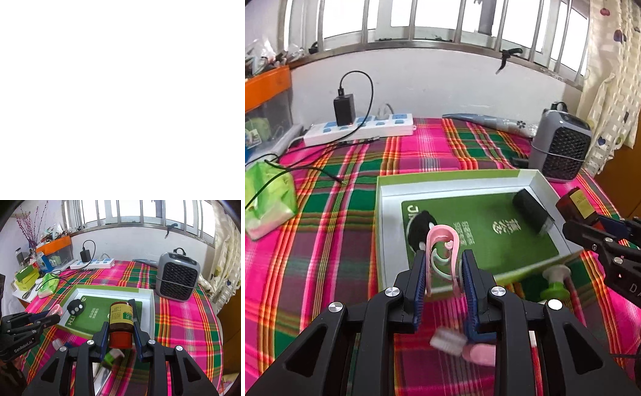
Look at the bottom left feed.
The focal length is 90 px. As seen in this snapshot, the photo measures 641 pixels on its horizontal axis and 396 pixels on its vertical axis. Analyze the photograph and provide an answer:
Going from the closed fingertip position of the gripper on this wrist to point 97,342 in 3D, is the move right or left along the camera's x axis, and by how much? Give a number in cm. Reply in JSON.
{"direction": "left", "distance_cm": 2.1}

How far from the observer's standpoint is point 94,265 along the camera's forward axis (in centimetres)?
41.9

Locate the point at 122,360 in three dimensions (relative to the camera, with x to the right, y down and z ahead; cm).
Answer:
(0.3, 11.2, 14.9)

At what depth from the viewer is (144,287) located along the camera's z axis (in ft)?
0.942

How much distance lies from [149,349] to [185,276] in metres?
0.198

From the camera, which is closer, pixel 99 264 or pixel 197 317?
pixel 197 317

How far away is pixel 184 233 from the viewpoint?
349 mm

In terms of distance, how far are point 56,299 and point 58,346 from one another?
206 mm

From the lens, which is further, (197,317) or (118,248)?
(118,248)

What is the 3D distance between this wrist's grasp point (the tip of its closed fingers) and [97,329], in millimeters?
92

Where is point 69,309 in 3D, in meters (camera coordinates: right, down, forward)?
(-0.131, 0.021, 0.216)

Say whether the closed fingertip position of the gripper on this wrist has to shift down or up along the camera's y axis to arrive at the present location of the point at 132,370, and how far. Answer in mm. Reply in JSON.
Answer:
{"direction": "down", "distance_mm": 90}

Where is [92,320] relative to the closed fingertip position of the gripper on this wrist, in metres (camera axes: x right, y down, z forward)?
(-0.070, 0.011, 0.086)

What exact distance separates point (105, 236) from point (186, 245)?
53.1 centimetres

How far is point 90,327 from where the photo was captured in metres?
0.204

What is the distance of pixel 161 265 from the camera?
0.198 metres

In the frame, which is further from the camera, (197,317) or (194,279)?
(197,317)

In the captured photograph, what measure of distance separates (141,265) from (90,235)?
0.429 metres

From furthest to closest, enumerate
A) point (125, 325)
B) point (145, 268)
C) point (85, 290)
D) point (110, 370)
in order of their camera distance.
point (145, 268) > point (85, 290) > point (110, 370) > point (125, 325)

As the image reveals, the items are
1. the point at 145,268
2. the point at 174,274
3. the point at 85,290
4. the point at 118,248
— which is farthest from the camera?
the point at 118,248

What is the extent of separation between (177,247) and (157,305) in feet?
1.553

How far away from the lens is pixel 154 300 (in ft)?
0.833

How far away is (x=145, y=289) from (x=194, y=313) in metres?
0.167

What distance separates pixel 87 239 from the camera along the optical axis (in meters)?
0.524

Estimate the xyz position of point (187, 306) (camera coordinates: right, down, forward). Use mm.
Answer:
(205, 15, 227)

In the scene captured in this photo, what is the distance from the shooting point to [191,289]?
0.615ft

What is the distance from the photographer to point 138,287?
0.289 meters
